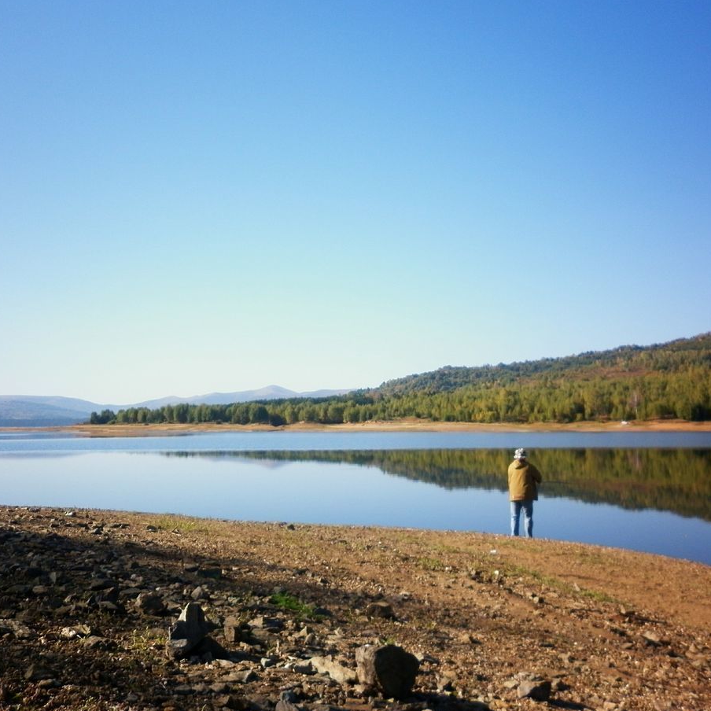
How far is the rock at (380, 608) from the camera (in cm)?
734.4
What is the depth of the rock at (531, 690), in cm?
520.3
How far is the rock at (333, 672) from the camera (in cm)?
496.1
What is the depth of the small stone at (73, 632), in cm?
508.6
